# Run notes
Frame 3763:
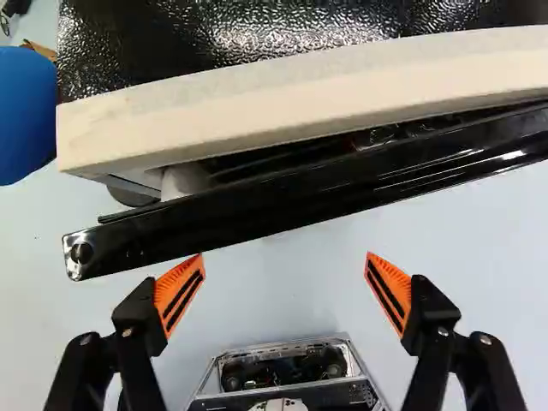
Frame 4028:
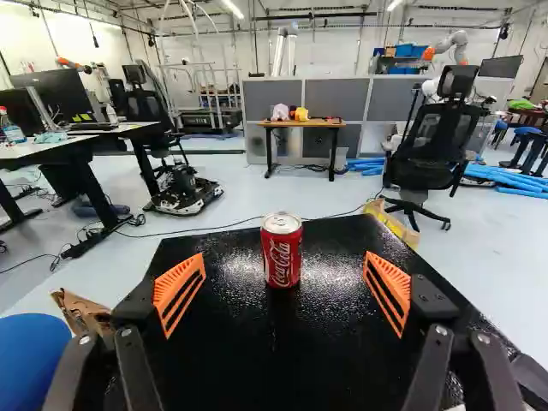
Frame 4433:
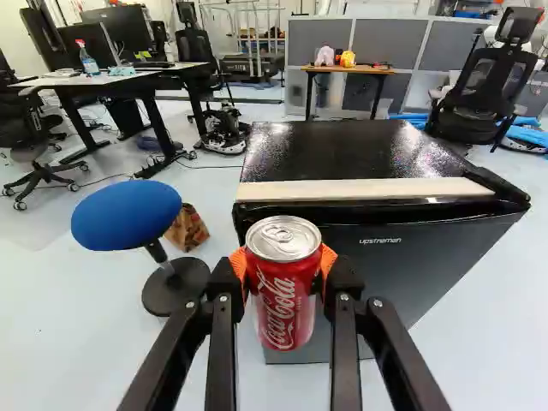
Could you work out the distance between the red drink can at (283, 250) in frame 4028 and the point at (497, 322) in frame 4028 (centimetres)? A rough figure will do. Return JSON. {"estimate_cm": 150}
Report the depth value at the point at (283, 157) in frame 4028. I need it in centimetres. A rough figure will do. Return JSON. {"estimate_cm": 317}
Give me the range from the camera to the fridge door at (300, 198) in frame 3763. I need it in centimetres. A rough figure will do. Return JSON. {"estimate_cm": 16}
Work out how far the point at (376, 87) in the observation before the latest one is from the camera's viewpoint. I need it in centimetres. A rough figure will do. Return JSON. {"estimate_cm": 257}
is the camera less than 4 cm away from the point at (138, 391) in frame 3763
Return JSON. {"estimate": false}
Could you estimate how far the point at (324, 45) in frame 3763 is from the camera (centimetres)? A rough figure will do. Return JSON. {"estimate_cm": 14}
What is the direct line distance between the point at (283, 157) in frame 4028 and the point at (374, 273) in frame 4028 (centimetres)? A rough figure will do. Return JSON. {"estimate_cm": 315}
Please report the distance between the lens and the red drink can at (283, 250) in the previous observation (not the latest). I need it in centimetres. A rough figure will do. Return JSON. {"estimate_cm": 27}
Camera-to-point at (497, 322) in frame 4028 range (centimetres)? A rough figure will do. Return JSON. {"estimate_cm": 106}
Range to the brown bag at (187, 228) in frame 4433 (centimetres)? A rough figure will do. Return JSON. {"estimate_cm": 114}
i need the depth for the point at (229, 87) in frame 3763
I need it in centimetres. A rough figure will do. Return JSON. {"estimate_cm": 14}
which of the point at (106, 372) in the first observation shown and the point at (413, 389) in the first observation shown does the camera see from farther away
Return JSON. {"estimate": "point at (106, 372) in the first observation shown"}
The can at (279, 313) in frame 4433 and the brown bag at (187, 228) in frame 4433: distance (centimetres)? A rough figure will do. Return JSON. {"estimate_cm": 110}
